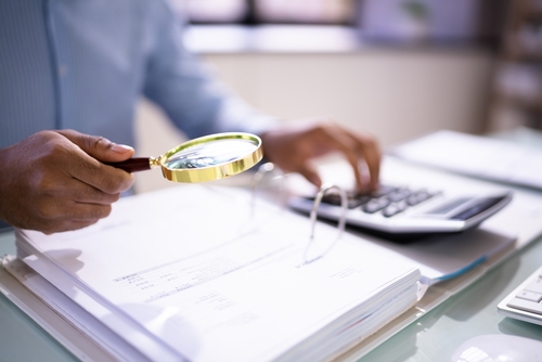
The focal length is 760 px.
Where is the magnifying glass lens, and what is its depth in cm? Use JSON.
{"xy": [210, 154], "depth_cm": 57.6}
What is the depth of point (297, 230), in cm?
65.8
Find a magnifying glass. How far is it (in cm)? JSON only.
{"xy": [203, 158], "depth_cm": 57.1}
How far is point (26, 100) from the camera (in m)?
0.83
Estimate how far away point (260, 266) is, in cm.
59.0
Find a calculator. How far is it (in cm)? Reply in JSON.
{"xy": [405, 210], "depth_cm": 71.6}
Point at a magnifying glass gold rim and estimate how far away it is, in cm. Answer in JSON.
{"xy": [214, 168], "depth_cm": 55.0}
